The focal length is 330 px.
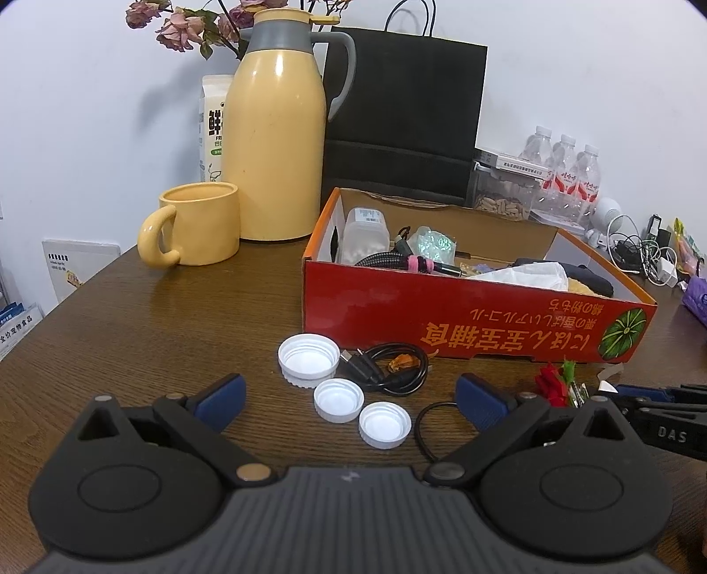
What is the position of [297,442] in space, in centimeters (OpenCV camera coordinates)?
(-3.0, 8.3, 17.0)

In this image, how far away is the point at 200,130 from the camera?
0.43 metres

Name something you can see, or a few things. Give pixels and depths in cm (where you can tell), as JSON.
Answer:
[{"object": "coiled black cable", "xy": [389, 369]}, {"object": "yellow mug", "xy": [199, 225], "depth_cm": 31.9}, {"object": "black paper bag", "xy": [402, 119], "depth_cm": 46.0}]

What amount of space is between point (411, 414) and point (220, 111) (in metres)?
0.46

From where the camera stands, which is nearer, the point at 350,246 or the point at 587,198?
the point at 350,246

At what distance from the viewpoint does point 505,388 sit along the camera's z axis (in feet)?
0.72

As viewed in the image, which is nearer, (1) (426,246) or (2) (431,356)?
(2) (431,356)

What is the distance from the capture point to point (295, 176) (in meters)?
0.39

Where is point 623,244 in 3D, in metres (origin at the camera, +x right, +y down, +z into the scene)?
(0.618, -0.114, 0.555)

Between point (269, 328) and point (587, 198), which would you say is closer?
point (269, 328)

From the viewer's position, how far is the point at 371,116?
463 millimetres

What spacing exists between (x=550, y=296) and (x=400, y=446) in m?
0.15

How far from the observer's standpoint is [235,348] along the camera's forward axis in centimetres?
23.3

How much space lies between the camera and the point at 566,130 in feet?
1.68

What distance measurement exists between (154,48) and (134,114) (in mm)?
165

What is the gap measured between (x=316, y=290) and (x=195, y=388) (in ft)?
0.34

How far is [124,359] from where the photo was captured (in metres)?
0.20

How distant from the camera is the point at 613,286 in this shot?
28.0 cm
